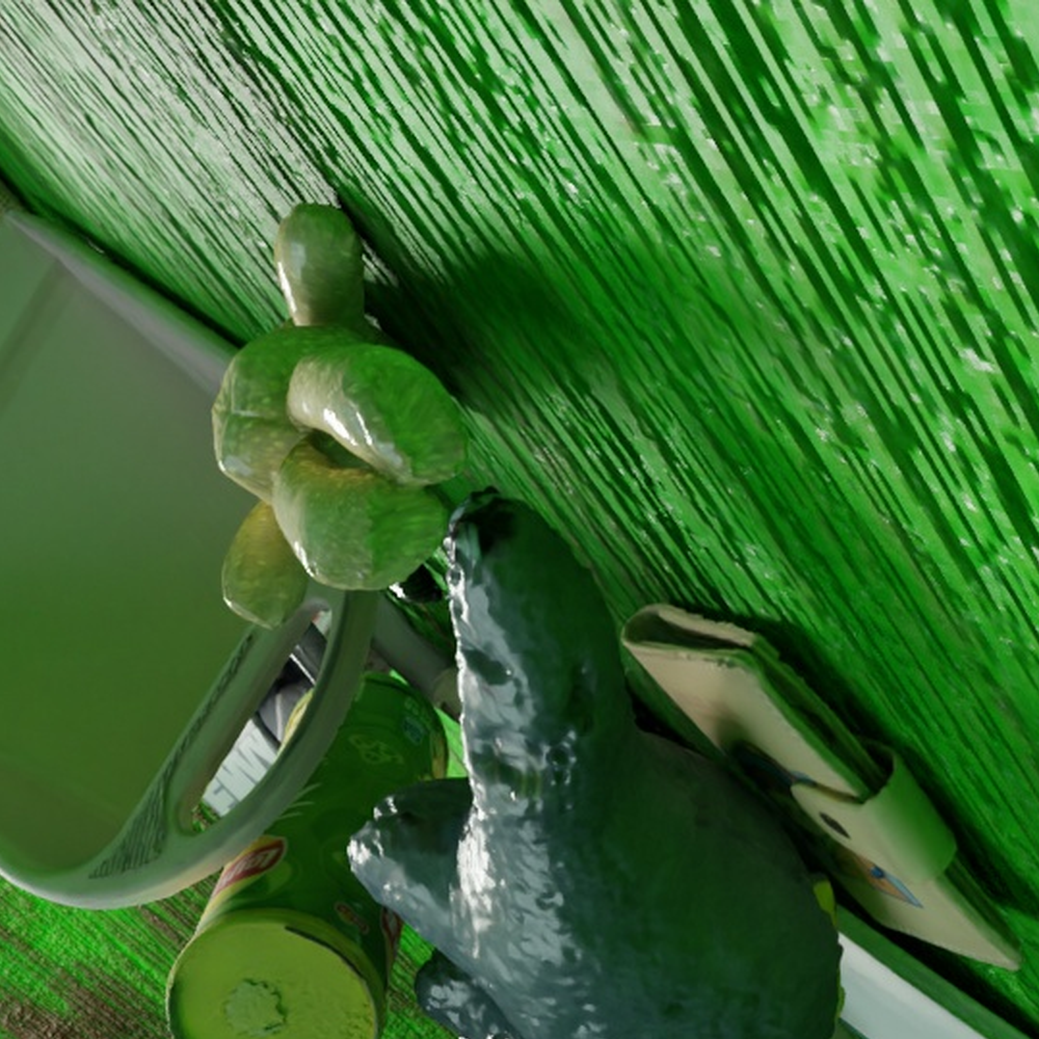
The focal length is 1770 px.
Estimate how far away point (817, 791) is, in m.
0.45
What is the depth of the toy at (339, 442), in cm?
43.1
